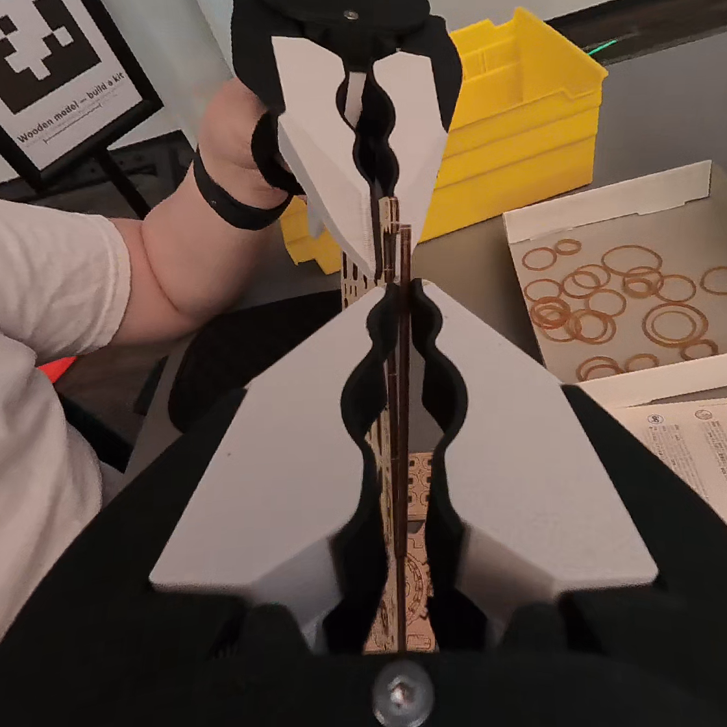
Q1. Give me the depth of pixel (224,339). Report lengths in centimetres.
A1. Pixel (224,339) sits about 46.1 cm away.

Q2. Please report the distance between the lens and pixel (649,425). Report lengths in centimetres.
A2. It's about 29.6 cm away.

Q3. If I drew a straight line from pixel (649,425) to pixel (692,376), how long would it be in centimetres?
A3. Roughly 3.8 cm in a straight line.

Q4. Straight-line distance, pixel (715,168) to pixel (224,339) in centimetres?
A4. They're about 42.2 cm apart.

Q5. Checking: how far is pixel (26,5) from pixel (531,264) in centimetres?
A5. Approximately 74.8 cm.

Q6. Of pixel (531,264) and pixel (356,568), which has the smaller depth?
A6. Should be pixel (356,568).

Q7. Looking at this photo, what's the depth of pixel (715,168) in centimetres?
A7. Maybe 37.4 cm.

